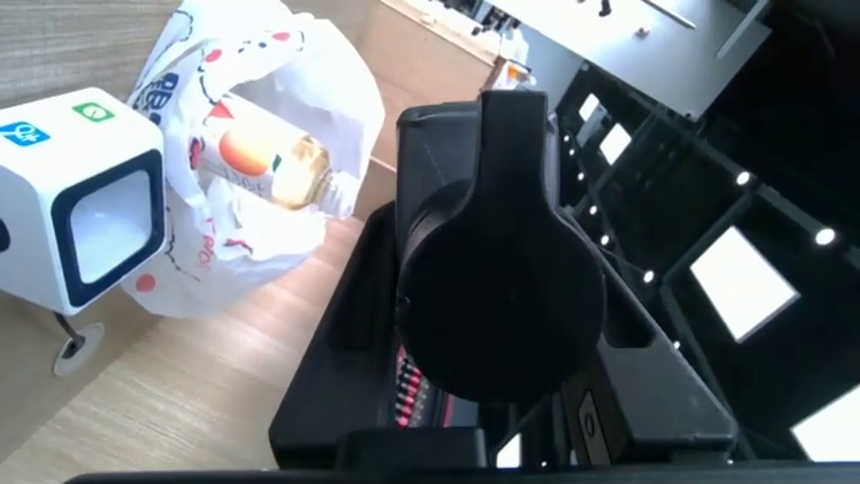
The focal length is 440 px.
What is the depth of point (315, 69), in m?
0.439
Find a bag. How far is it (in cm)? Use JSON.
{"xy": [239, 47], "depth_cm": 31.7}
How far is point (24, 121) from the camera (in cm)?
23.2
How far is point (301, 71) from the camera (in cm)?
44.7
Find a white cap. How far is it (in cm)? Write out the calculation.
Pixel: (339, 195)
Edge pixels: (331, 216), (345, 174)
Size in the image = √((345 - 331)² + (216 - 174)²) = 44 px
True size ≈ 3.7 cm
Depth = focal length × true size / size in the image = 440 × 3.7 / 44 = 37.0 cm
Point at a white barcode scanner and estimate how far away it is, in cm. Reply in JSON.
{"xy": [82, 162], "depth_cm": 23.8}
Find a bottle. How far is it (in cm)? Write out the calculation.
Pixel: (261, 153)
Edge pixels: (263, 196), (295, 128)
Size in the image = √((295 - 263)² + (196 - 128)²) = 75 px
True size ≈ 6.1 cm
Depth = focal length × true size / size in the image = 440 × 6.1 / 75 = 35.8 cm
